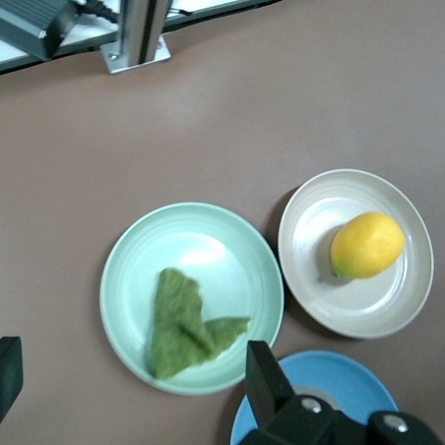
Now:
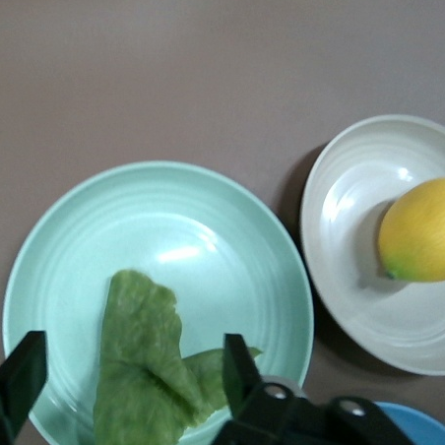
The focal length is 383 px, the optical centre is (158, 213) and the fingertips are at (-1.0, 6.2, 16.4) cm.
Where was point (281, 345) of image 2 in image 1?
[263, 317]
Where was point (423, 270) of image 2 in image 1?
[354, 271]
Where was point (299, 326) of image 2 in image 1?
[275, 306]
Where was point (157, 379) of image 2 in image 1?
[187, 331]
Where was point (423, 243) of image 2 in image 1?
[353, 255]
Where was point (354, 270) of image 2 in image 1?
[315, 270]
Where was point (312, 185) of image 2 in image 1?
[287, 215]
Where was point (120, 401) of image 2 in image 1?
[166, 343]
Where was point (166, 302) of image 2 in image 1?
[193, 288]
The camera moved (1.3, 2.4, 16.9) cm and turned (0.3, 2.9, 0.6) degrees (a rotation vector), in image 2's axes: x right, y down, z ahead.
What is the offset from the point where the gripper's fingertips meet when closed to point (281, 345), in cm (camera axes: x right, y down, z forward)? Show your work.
In image 1: (263, 317)
Lens distortion: small
Corrected for the turn = (263, 317) rotated by (-0.3, -2.9, -0.6) degrees = (244, 317)
Parallax in x = 244 - 281 = -37 px
Pixels from centre = 244 - 158 = 86 px
Depth = (focal length * move right - pixels from centre * move ahead) / parallax = (383 * 1.3 - 86 * 16.9) / (-37) = (497.9 - 1453.4) / (-37) = -955.5 / (-37) = 25.8 cm
Right of the camera = (x - centre x) * depth / focal length = (281 - 158) * 25.8 / 383 = 8.3 cm
Down from the camera = (y - centre y) * depth / focal length = (345 - 213) * 25.8 / 383 = 8.9 cm
From the fingertips = (right, down, depth) - fingertips = (8.3, 8.9, 25.8) - (-1.0, 6.2, 16.4) = (9.3, 2.7, 9.4) cm
Between the fingers? no
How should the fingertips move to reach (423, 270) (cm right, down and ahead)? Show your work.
In image 1: (354, 271)
Lens distortion: small
Corrected for the turn = (354, 271) rotated by (-0.3, -2.9, -0.6) degrees = (331, 270)
Parallax in x = 331 - 423 = -92 px
Pixels from centre = 331 - 158 = 173 px
Depth = (focal length * move right - pixels from centre * move ahead) / parallax = (383 * 1.3 - 173 * 16.9) / (-92) = (497.9 - 2923.7) / (-92) = -2425.8 / (-92) = 26.4 cm
Right of the camera ~ 18.5 cm
Down from the camera ~ 3.9 cm
From the fingertips = (right, down, depth) - fingertips = (18.5, 3.9, 26.4) - (-1.0, 6.2, 16.4) = (19.5, -2.3, 10.0) cm
Between the fingers? no
